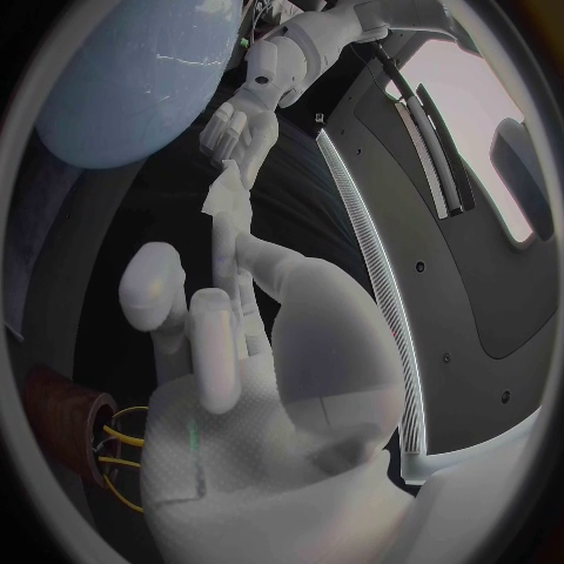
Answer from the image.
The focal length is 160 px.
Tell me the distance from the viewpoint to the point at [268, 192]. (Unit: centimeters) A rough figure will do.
About 104 centimeters
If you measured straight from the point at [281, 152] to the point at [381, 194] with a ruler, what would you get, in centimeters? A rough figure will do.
About 110 centimeters
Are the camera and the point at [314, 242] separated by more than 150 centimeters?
No
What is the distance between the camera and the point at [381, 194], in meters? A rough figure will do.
About 1.36 meters
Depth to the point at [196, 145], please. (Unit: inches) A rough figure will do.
About 32 inches
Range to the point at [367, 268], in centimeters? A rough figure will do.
About 148 centimeters
